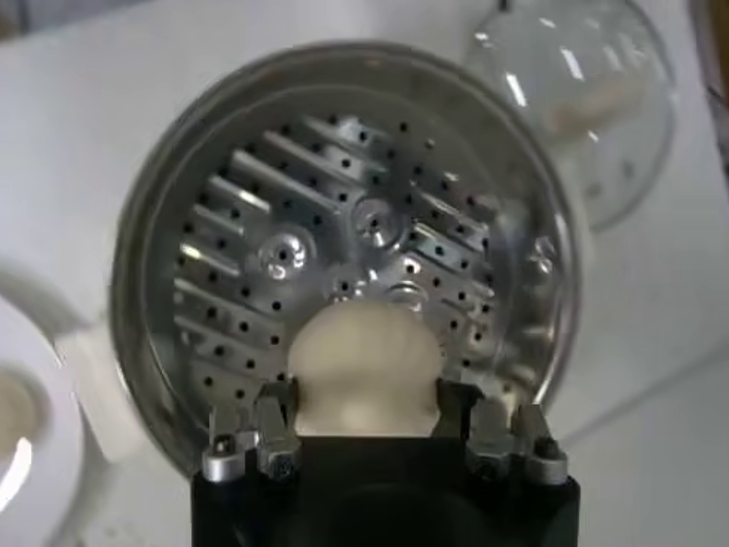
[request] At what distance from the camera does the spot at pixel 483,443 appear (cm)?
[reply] 15.7 centimeters
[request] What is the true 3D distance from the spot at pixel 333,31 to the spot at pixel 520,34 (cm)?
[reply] 20.3 centimeters
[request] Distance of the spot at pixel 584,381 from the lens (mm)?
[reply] 591 millimeters
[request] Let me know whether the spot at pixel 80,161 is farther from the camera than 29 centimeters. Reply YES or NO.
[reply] YES
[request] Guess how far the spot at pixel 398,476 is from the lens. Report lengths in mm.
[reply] 148 millimeters
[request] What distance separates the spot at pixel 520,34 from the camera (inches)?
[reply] 20.5 inches
